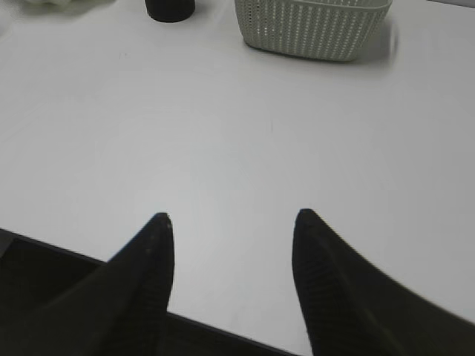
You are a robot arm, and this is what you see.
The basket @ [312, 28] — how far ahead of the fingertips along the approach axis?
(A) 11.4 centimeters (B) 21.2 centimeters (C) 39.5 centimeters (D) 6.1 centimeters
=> (C)
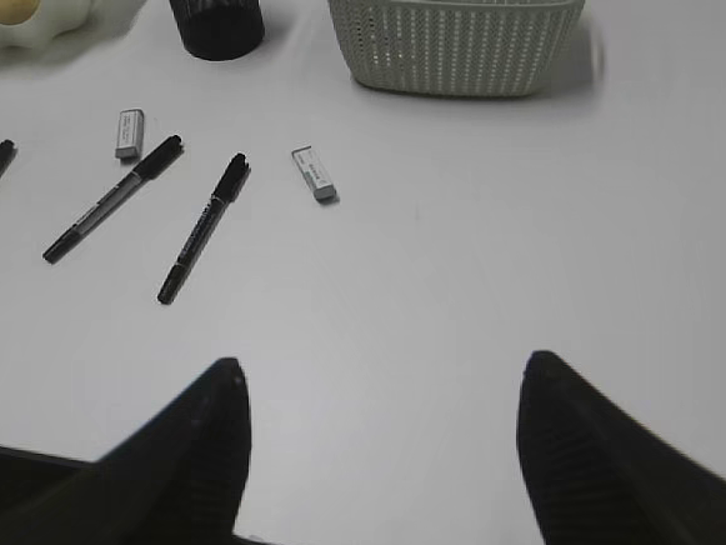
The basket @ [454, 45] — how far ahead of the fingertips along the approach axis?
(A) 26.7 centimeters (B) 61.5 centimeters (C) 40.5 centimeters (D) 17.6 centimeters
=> (C)
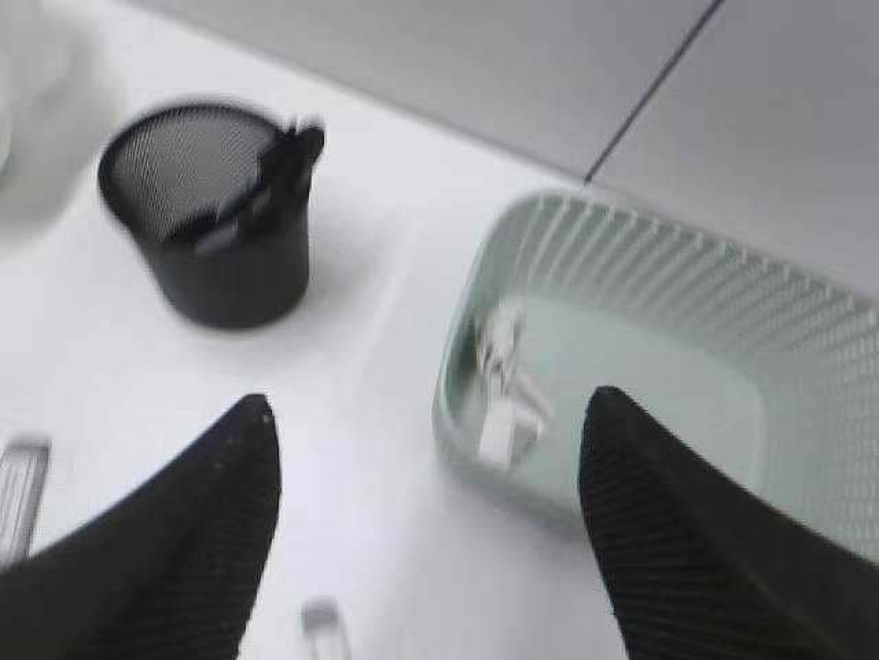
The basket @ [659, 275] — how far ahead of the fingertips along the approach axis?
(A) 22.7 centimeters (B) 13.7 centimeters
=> (A)
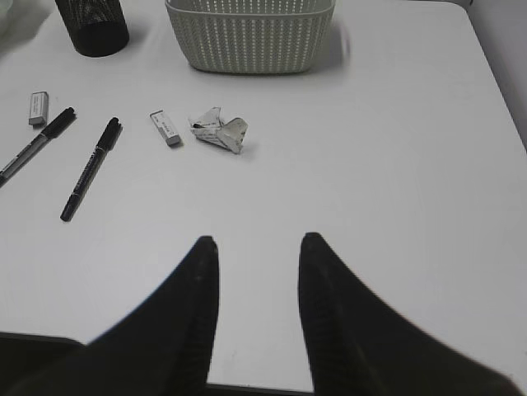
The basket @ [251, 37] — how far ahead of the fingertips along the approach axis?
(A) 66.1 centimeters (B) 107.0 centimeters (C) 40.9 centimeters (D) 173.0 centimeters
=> (C)
